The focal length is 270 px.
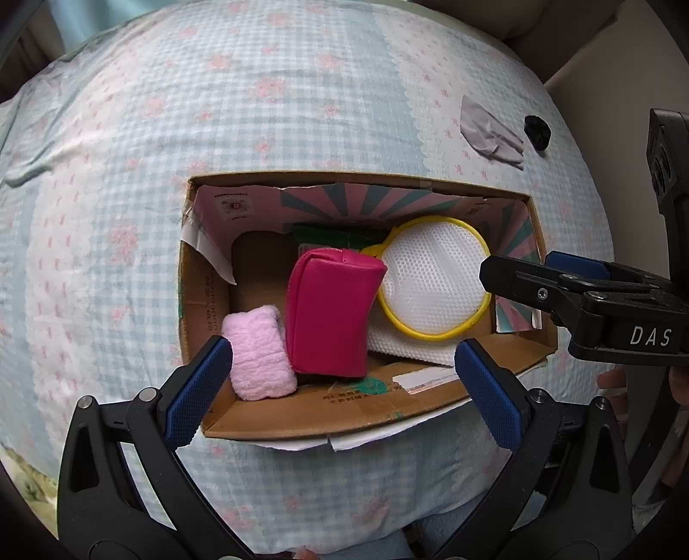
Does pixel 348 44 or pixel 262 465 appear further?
pixel 348 44

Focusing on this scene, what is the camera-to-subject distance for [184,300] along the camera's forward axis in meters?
0.140

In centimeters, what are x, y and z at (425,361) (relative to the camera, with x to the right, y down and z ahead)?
(7.5, 9.2, 23.0)

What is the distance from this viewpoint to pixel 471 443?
0.253m

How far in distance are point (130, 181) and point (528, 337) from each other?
1.611 feet

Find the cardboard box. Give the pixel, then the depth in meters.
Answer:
(345, 420), 0.149 meters

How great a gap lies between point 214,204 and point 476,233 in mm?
213

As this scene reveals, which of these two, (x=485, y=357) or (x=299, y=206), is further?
(x=299, y=206)

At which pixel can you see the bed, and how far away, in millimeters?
[302, 108], 292 millimeters

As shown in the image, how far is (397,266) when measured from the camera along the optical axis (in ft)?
0.736

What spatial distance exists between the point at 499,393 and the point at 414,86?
1.399ft

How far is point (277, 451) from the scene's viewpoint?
0.701 ft

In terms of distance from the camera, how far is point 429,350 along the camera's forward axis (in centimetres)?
21.8

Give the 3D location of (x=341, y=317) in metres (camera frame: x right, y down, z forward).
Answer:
(-0.003, 0.038, 0.186)

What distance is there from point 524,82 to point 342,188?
0.668 meters

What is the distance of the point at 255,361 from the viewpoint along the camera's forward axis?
0.183 meters

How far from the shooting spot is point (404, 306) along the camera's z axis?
0.714 feet

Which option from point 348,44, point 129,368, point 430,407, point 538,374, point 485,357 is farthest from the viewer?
point 348,44

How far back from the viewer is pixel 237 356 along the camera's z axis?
183 millimetres
